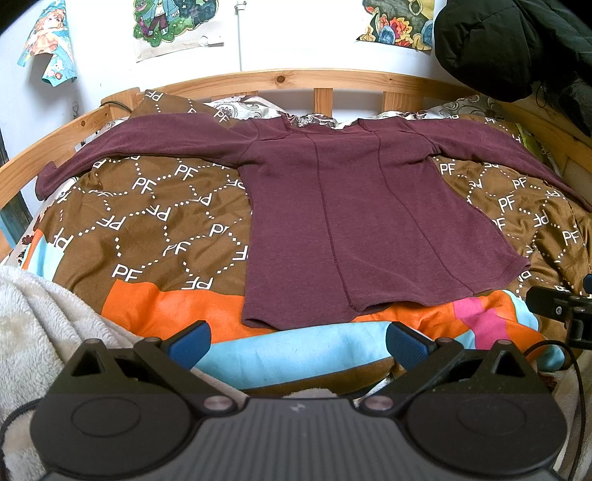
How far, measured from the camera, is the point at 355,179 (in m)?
0.437

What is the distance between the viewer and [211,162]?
428 mm

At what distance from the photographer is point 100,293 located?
0.744 ft

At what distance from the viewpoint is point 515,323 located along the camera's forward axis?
221 millimetres

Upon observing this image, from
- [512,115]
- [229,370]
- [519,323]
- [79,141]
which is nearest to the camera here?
[229,370]

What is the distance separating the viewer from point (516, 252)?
304 millimetres

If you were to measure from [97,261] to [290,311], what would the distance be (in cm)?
21.2

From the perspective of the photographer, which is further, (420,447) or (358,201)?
(358,201)

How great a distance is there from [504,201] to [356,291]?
0.325 meters

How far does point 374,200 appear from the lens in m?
0.403

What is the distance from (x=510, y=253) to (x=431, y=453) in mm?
385

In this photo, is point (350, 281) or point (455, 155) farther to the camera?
point (455, 155)

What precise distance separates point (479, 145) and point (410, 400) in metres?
0.541

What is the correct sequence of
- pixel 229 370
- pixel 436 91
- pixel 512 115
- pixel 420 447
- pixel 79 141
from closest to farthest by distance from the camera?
pixel 420 447
pixel 229 370
pixel 79 141
pixel 512 115
pixel 436 91

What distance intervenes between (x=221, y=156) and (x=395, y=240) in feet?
1.008

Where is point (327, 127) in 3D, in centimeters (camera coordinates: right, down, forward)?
(6.2, -27.7, 54.2)

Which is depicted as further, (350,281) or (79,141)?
(79,141)

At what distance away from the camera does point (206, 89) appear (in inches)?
21.23

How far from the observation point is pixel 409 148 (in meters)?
0.453

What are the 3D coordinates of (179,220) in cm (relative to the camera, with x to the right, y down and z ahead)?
(-15.8, -4.9, 34.2)

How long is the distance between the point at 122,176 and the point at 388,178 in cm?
42.2

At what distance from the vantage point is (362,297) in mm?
283

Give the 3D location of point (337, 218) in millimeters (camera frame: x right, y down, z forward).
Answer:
(55, -54, 377)
